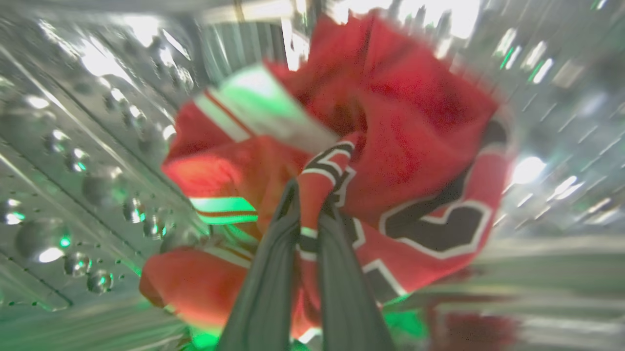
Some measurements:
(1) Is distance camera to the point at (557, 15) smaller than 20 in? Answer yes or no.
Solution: Yes
